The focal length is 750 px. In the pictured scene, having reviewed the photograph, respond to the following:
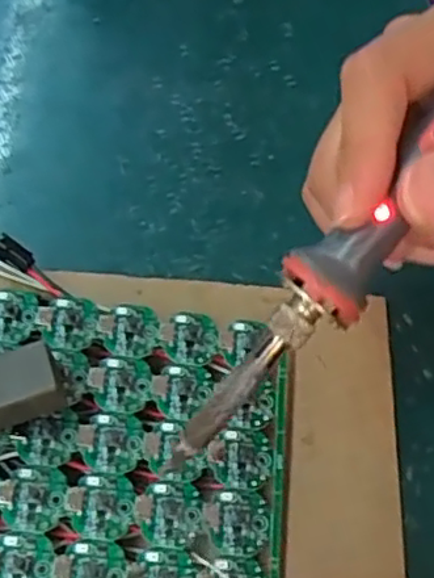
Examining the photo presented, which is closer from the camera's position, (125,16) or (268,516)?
(268,516)

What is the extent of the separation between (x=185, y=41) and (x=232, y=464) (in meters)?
0.239

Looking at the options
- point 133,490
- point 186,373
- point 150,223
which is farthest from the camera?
point 150,223

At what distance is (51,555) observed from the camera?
9.20 inches

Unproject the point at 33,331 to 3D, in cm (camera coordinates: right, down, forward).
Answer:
(-6.7, 1.6, 27.4)

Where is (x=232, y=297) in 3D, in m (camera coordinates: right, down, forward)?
(0.006, 0.004, 0.309)

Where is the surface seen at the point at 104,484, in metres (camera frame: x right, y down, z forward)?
(-0.037, 0.065, 0.247)

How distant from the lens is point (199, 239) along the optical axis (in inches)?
12.95

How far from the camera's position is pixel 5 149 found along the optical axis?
349 mm

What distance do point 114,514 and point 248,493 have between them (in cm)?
4.5

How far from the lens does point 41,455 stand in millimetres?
250

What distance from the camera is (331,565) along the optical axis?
0.803ft

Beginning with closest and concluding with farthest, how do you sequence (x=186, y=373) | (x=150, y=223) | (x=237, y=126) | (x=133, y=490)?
(x=133, y=490) < (x=186, y=373) < (x=150, y=223) < (x=237, y=126)

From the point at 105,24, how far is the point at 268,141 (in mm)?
118

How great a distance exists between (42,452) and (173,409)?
4.7 centimetres

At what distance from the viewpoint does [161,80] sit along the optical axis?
384 millimetres

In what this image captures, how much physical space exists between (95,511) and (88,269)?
0.109 meters

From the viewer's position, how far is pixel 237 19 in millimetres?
412

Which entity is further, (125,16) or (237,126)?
(125,16)

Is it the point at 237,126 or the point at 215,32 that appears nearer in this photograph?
the point at 237,126

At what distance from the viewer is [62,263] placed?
1.028 feet

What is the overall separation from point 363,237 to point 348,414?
0.091 metres

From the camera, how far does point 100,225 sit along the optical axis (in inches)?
12.98
